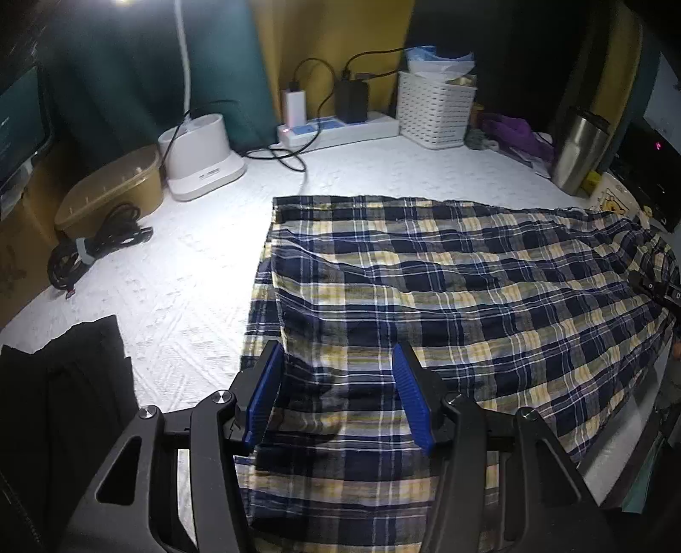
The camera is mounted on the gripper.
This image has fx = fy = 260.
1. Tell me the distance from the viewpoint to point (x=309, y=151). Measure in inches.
Roughly 13.3 in from the viewpoint.
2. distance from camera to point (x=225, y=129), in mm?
About 293 mm.
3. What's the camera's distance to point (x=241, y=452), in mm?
Point (x=241, y=452) sits about 62 mm away.
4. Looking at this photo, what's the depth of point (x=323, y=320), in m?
0.161 m, roughly.
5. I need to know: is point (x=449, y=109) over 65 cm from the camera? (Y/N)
N.
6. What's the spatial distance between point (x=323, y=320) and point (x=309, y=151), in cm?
About 27.4 cm.
